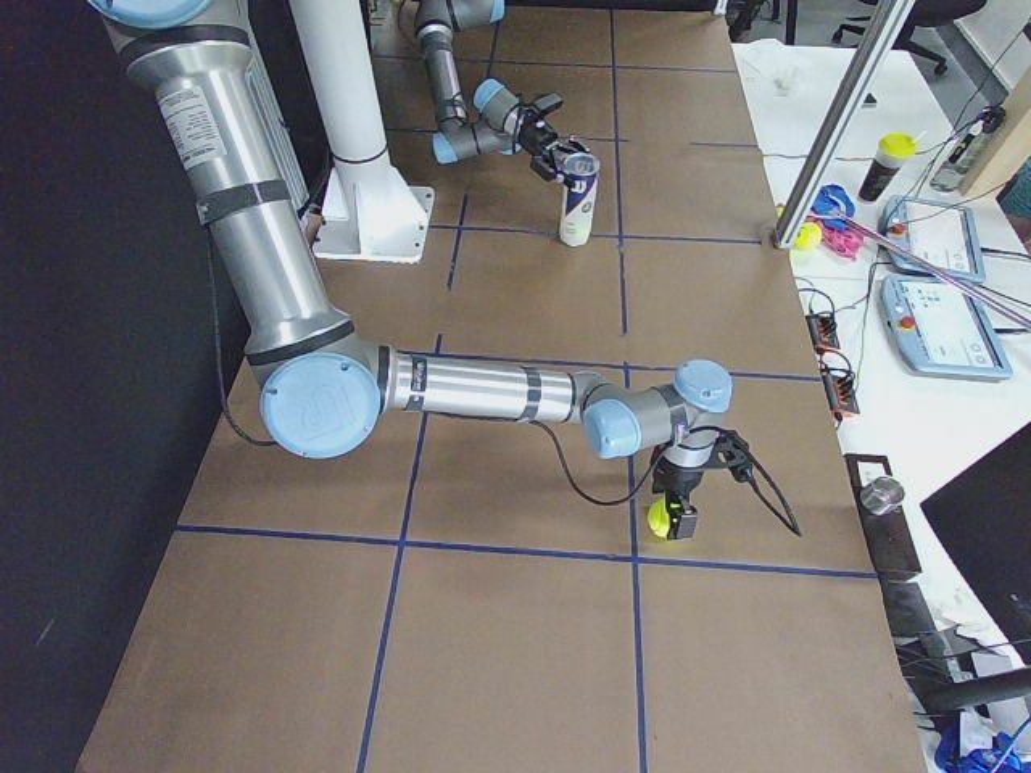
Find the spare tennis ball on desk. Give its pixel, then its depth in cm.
(807, 235), 154.4 cm
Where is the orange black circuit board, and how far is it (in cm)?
(822, 326), 138.0 cm
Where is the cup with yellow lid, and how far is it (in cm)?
(893, 148), 156.4 cm
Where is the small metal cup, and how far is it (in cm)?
(883, 495), 108.4 cm
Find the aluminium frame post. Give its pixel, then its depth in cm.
(881, 26), 102.1 cm
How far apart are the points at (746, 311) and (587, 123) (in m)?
0.799
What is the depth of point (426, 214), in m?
1.464
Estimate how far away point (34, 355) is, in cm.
79.6
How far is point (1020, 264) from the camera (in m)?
1.561
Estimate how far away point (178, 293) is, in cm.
113.4
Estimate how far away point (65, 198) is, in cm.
81.9
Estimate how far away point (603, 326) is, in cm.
130.3
